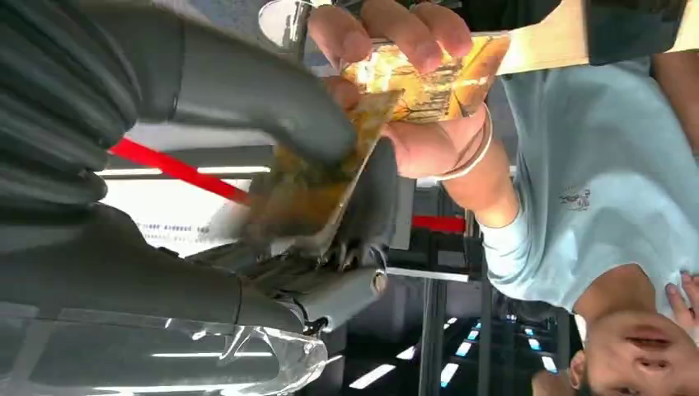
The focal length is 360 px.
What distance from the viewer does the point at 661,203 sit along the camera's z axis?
55.5 cm

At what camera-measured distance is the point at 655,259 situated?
548 mm

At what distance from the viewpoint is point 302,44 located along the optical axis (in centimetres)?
160.2

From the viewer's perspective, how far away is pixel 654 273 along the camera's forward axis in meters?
0.545

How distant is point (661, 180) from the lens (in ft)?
1.844

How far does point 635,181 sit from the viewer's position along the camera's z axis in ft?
1.852

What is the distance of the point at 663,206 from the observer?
21.82 inches
